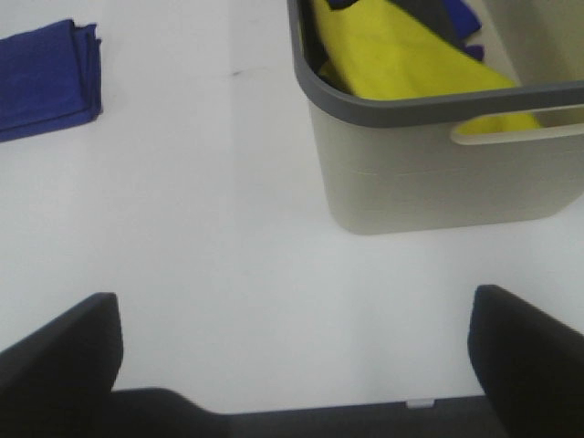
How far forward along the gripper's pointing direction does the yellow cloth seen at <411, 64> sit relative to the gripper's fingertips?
32.5 centimetres

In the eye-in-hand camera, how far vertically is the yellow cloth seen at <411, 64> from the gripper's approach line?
Up 4.2 centimetres

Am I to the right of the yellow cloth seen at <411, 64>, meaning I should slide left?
No

